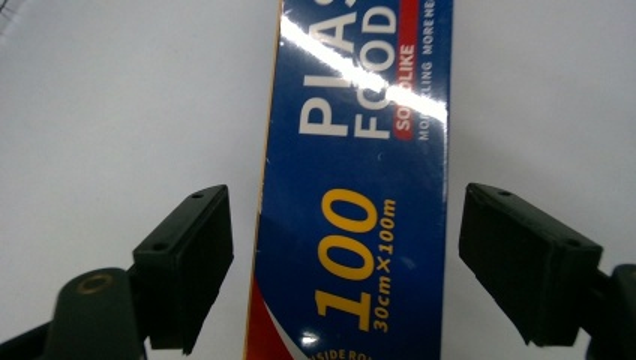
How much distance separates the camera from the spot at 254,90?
150 mm.
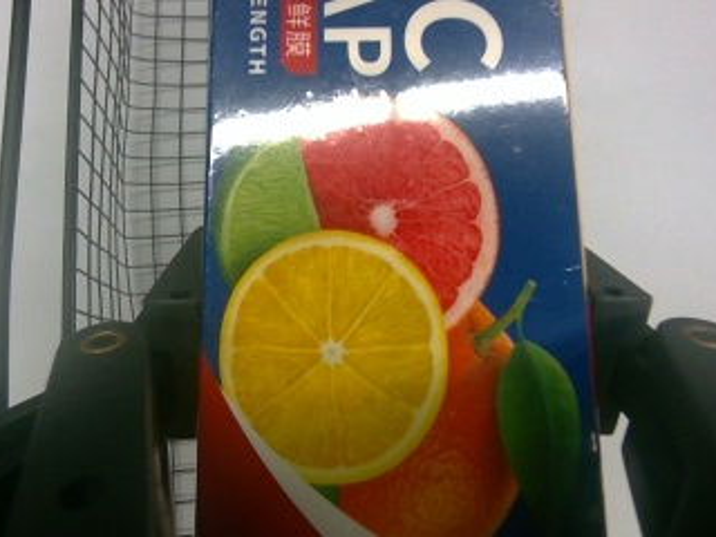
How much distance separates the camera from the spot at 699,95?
280 mm.
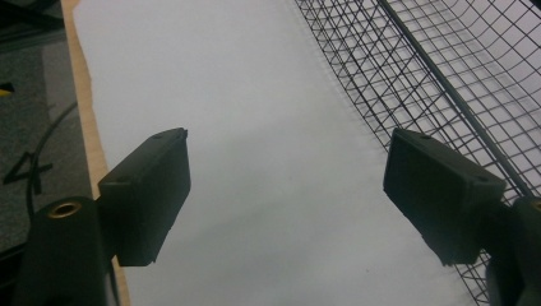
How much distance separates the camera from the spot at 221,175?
191 mm.
